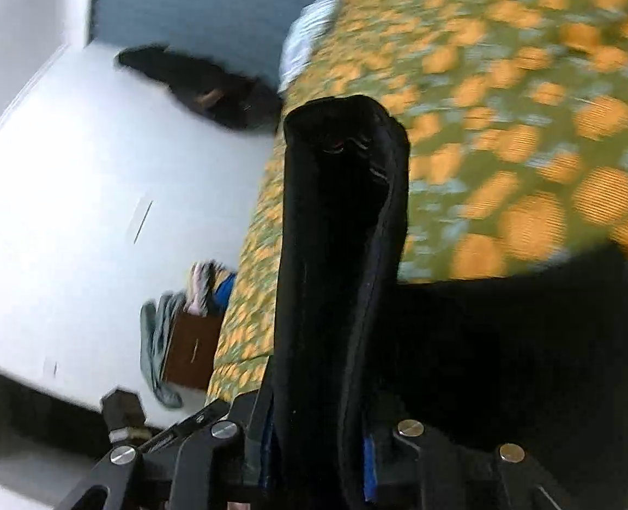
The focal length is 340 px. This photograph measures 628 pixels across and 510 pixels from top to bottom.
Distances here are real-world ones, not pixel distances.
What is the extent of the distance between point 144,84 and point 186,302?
194.5 cm

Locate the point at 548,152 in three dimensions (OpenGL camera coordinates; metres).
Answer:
(0.165, 0.076, -0.189)

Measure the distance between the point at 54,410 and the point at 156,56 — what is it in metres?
2.63

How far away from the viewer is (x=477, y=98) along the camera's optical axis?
287mm

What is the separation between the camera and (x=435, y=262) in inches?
10.21

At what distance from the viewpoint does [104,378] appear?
171.9 cm

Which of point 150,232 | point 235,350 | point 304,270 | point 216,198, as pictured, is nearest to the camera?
point 304,270

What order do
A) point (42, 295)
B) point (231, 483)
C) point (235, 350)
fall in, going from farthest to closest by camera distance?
point (42, 295)
point (235, 350)
point (231, 483)

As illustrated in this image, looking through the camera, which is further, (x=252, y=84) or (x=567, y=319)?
(x=252, y=84)

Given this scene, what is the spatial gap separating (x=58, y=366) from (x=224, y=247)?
1472 mm

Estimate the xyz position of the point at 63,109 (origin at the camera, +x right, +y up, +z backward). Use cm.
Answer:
(-199.9, 122.2, -195.8)

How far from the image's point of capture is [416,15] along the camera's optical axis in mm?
492

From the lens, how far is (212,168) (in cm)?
252.4

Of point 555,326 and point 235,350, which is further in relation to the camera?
point 235,350

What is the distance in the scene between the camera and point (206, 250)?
2329 mm

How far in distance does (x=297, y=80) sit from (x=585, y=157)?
134.2cm

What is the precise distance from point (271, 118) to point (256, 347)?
2426 millimetres

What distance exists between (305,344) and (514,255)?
0.17 metres

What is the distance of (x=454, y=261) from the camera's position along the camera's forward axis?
0.24 meters

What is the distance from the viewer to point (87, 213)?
1928 millimetres

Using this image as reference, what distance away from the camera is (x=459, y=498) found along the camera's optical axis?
1.89 inches

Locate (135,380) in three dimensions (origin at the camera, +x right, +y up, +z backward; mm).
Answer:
(-1141, -777, -1815)

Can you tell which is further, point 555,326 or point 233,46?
point 233,46
